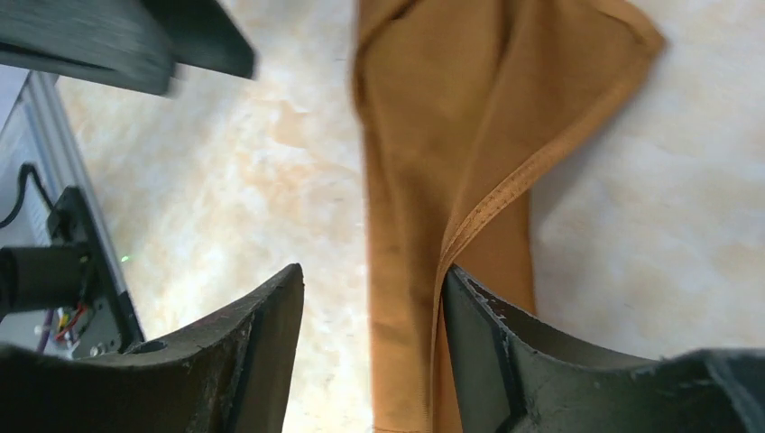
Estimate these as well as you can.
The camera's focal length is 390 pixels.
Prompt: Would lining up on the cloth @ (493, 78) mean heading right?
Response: Yes.

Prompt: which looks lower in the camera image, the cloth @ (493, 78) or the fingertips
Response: The fingertips.

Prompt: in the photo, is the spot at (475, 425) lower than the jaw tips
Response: Yes.

